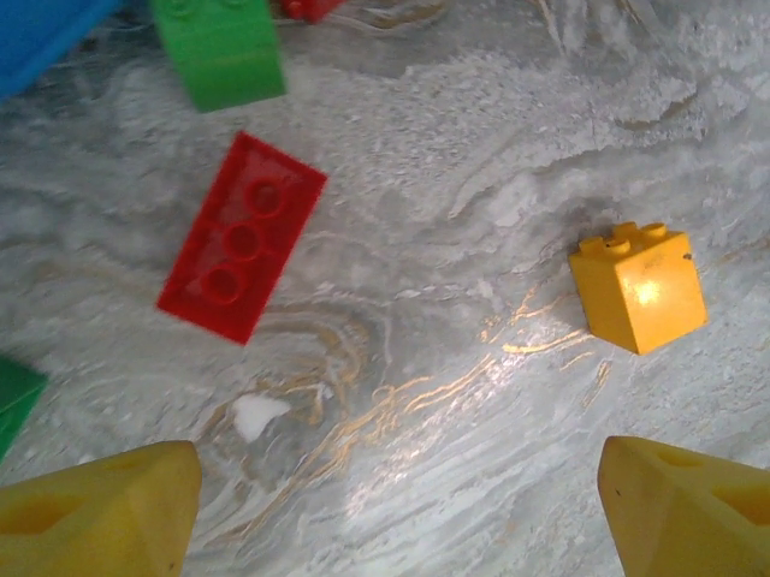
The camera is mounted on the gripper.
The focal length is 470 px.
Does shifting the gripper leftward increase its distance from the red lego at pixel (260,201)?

No

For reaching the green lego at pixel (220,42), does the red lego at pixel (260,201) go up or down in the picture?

Up

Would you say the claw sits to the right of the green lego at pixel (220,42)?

Yes

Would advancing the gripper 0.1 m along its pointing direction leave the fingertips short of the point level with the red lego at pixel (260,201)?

No

